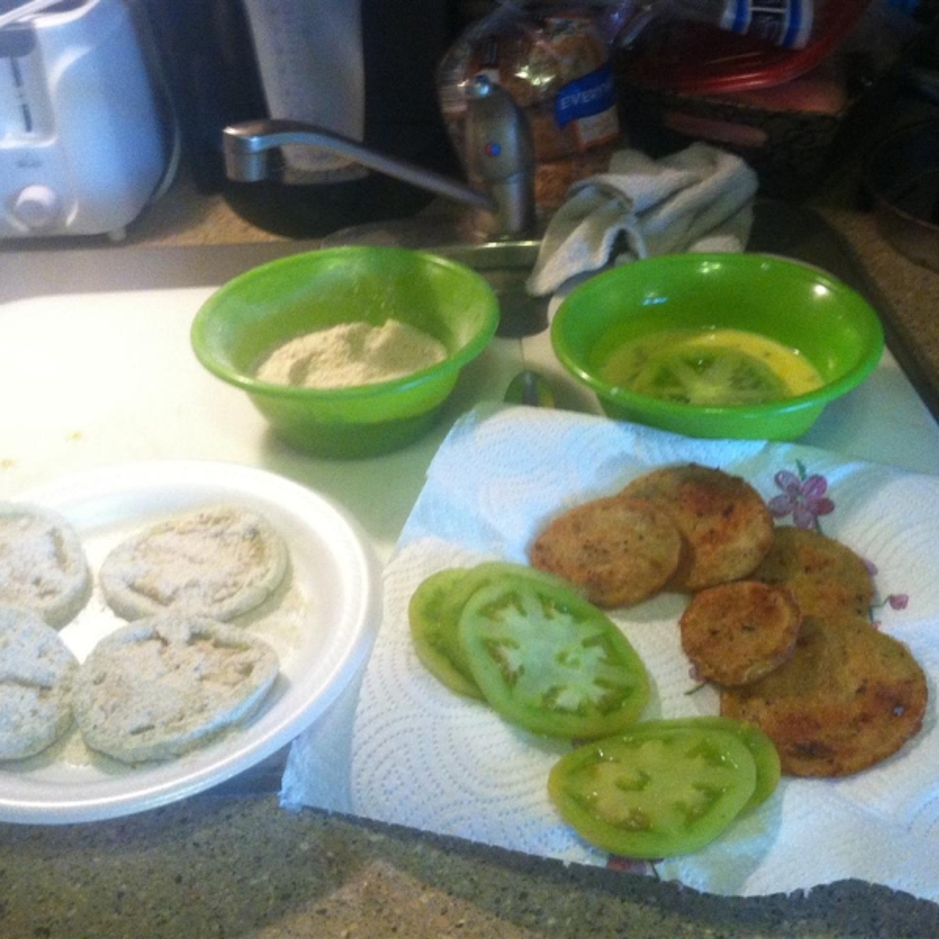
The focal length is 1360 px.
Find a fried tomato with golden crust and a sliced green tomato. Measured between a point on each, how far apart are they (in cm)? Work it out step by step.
Fried tomato with golden crust: at (836, 698), depth ≈ 53.5 cm
Sliced green tomato: at (654, 789), depth ≈ 50.7 cm
Offset across the image ≈ 8.1 cm
Depth offset = 53.5 - 50.7 = 2.8 cm
Distance = √(offset across the image² + depth offset²) = √(8.1² + 2.8²) = 8.6 cm
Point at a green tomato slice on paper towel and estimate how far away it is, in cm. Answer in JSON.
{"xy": [551, 659], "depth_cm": 54.8}
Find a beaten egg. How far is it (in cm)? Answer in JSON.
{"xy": [711, 368], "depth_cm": 68.6}
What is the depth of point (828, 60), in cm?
80.8
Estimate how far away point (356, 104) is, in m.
0.782
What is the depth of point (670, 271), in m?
0.704
